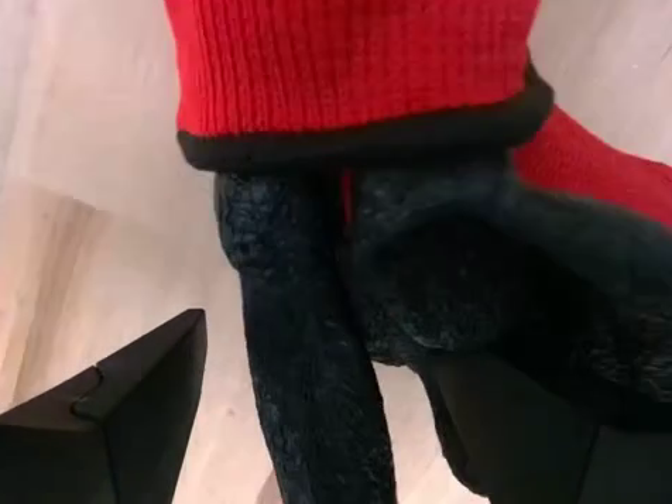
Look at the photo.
the gloves at pixel (390, 165) camera distance (m):
0.061
Camera frame vertical offset sign from the gripper's centerline for the gloves at pixel (390, 165):
up
the gloves at pixel (390, 165) side-to-side offset relative to the gripper (m; use signs: + is right):
0.005
